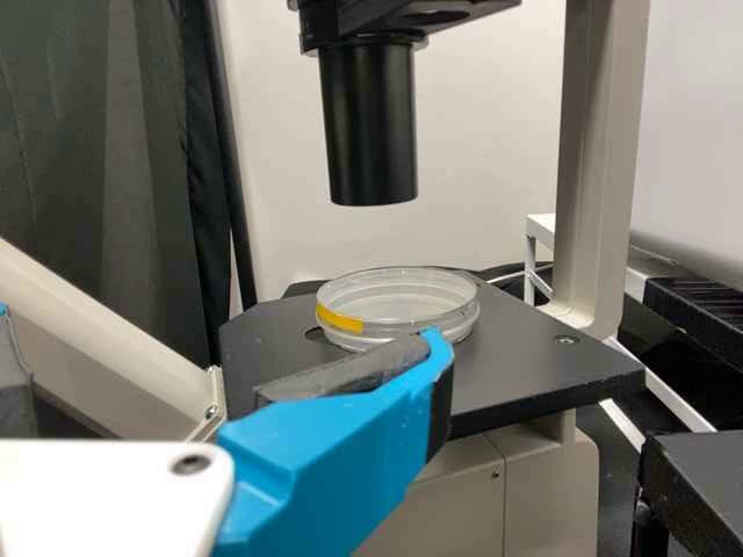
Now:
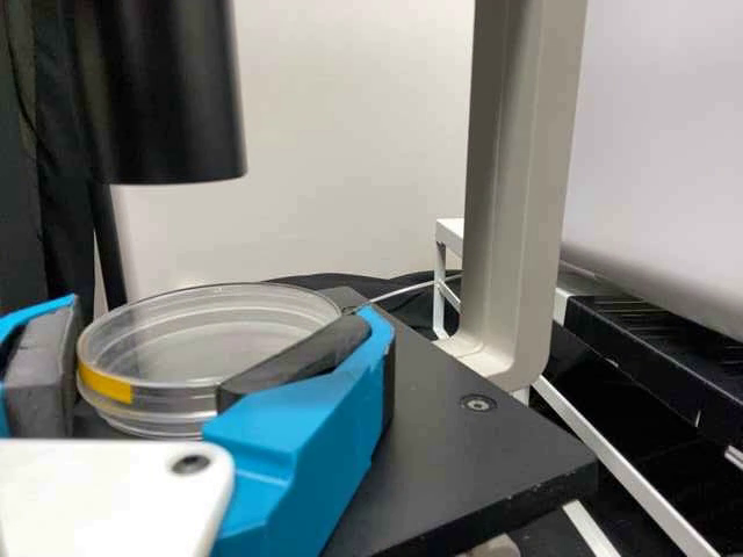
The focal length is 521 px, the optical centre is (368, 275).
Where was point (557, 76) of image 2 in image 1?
[622, 116]
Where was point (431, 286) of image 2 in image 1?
[522, 275]
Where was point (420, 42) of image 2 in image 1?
[510, 51]
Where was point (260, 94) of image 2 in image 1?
hidden
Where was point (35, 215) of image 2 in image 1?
[188, 221]
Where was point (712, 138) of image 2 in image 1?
out of view
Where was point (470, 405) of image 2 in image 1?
[561, 341]
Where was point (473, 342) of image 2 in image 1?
[563, 307]
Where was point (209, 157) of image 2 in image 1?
[401, 188]
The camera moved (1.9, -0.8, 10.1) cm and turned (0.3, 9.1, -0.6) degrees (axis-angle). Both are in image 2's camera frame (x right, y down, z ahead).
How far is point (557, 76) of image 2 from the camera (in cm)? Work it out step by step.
Same point in image 1: (622, 116)
Lens distortion: small
Corrected for the turn = (622, 116) rotated by (-0.3, -9.1, 0.6) degrees = (527, 131)
Parallax in y = 131 - 76 = 55 px
Pixels from centre = 131 - 275 = -144 px
Depth = (focal length × move down - pixels from centre × move ahead) / parallax = (521 × (-0.8) - (-144) × 10.1) / 55 = (-416.8 - (-1454.4)) / 55 = 1037.6 / 55 = 18.9 cm
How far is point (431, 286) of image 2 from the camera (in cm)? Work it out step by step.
Same point in image 1: (522, 275)
Lens distortion: small
Corrected for the turn = (522, 275) rotated by (-0.3, -9.1, 0.6) degrees = (435, 279)
Parallax in y = 279 - 286 = -7 px, too small to triangulate
Depth by eye ≈ 78.9 cm
